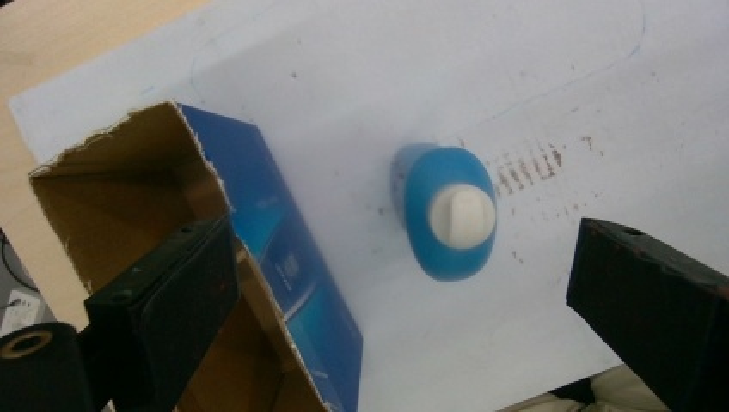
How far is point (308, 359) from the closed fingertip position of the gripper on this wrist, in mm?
154

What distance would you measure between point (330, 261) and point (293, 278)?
0.12m

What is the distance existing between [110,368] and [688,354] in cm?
9.9

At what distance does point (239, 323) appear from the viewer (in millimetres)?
361

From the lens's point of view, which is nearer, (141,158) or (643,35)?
(141,158)

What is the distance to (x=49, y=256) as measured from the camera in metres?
0.40

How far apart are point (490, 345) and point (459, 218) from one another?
29.2 centimetres

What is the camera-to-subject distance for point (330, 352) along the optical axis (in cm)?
28.1

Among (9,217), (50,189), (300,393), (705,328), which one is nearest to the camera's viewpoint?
(705,328)

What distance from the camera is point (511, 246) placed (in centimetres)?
39.3

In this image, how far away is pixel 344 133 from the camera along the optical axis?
1.196 feet

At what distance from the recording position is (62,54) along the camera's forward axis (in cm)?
35.7

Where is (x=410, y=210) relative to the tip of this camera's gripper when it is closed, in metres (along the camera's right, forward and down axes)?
(0.016, 0.099, -0.005)

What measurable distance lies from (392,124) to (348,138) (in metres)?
0.04

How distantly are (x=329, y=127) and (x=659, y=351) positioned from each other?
1.063 feet

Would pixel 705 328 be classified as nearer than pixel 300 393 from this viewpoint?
Yes

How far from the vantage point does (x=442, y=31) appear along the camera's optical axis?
352mm

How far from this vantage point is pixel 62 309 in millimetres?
414

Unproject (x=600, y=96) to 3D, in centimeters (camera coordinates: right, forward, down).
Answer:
(23.1, 36.3, -10.8)

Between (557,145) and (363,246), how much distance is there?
219 mm

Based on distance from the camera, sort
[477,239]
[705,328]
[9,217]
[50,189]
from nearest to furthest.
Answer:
1. [705,328]
2. [477,239]
3. [50,189]
4. [9,217]

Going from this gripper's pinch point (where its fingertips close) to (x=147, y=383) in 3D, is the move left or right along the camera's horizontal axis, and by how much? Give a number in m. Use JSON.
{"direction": "left", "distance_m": 0.046}

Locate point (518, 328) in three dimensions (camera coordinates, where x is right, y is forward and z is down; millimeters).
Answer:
(168, 408, 134)

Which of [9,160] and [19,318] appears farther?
[19,318]

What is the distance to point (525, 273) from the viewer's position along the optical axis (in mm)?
398

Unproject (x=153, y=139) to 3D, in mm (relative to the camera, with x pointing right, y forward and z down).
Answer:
(-147, 258, -47)

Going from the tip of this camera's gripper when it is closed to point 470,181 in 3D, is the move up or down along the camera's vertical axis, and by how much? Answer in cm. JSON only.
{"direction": "up", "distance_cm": 2.1}
